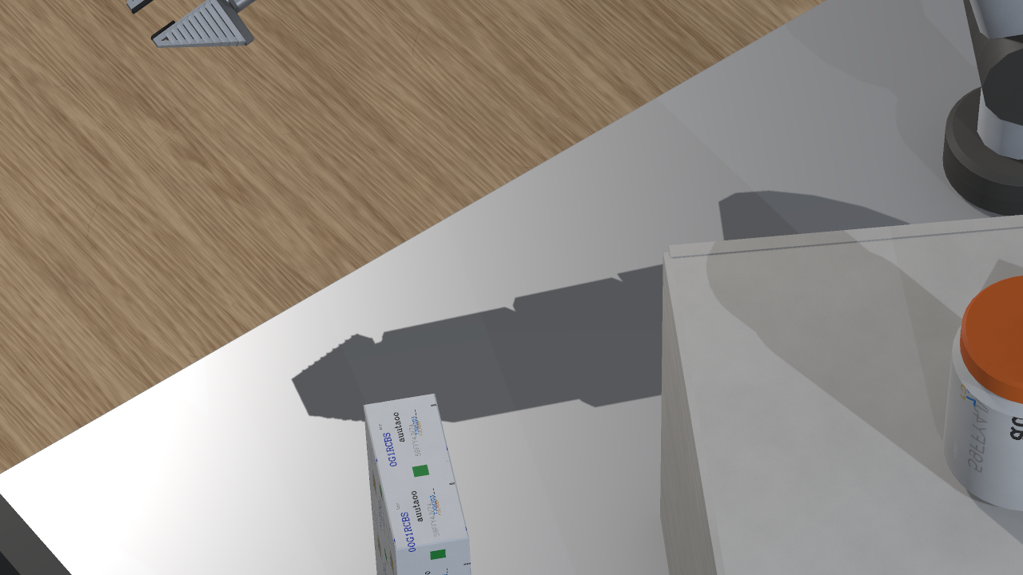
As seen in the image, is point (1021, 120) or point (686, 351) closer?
point (686, 351)

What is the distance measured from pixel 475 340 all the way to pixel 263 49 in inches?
48.34

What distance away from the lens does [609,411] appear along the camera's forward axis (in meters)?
2.228

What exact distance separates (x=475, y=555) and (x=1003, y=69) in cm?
42.8

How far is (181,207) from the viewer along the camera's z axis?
332.1 centimetres

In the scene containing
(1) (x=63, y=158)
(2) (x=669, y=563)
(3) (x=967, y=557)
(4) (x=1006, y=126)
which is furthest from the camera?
(1) (x=63, y=158)

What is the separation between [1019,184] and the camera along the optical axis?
2.300 meters

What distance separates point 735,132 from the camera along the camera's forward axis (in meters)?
2.379

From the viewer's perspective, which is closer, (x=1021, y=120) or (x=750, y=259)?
(x=750, y=259)

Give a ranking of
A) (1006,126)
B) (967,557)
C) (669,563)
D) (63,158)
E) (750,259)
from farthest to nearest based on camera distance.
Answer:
(63,158), (1006,126), (669,563), (750,259), (967,557)

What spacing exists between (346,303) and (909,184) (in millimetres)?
360

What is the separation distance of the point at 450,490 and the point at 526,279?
0.351 metres

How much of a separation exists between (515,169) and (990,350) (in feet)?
5.046

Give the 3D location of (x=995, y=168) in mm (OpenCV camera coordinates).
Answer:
(296, -73, 2305)

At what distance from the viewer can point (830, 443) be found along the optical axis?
191.6cm

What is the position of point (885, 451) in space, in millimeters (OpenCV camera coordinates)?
(189, 83, 1912)

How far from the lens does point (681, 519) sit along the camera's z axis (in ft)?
6.683

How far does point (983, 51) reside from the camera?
224.8cm

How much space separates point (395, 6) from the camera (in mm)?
3485

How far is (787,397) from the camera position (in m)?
1.937

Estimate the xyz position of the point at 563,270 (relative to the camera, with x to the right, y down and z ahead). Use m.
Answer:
(0.032, -0.010, 2.304)

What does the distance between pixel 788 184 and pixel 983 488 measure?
50.5cm

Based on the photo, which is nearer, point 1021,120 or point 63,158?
point 1021,120
